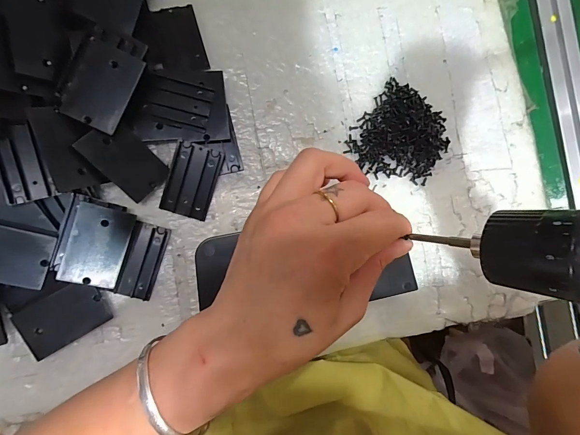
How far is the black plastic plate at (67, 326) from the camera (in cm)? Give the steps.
Opposite edges: (22, 338), (101, 293)
Real size ≈ 6.4 cm
Size in pixels = √((101 - 22)² + (338 - 293)²) = 91 px
Focal length ≈ 320 px
Depth = focal length · real size / size in pixels = 320 · 6.4 / 91 = 22.5 cm
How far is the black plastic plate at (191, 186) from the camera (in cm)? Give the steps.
Opposite edges: (202, 146), (182, 215)
Real size ≈ 5.5 cm
Size in pixels = √((202 - 182)² + (215 - 146)²) = 72 px
Depth = focal length · real size / size in pixels = 320 · 5.5 / 72 = 24.4 cm
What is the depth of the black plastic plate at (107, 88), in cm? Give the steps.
Opposite edges: (123, 36), (83, 123)
Real size ≈ 6.5 cm
Size in pixels = √((123 - 83)² + (123 - 36)²) = 96 px
Depth = focal length · real size / size in pixels = 320 · 6.5 / 96 = 21.7 cm
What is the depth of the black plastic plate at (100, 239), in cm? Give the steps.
Opposite edges: (106, 206), (81, 284)
Real size ≈ 5.8 cm
Size in pixels = √((106 - 81)² + (284 - 206)²) = 82 px
Depth = focal length · real size / size in pixels = 320 · 5.8 / 82 = 22.6 cm
